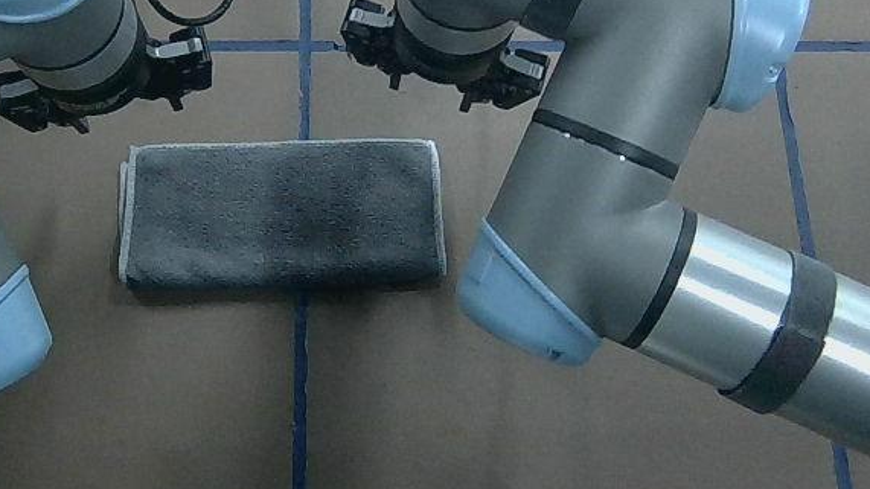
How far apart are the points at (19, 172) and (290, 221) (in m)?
0.224
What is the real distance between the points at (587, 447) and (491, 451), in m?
0.071
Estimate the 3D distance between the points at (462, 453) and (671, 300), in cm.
33.2
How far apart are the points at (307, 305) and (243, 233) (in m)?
0.075
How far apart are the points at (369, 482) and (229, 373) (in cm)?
13.0
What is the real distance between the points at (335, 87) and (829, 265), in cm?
41.3
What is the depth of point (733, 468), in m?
0.782
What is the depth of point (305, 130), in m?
0.866
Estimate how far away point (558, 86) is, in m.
0.514
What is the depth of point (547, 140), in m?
0.510
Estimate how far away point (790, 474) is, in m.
0.778
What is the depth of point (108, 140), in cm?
86.4
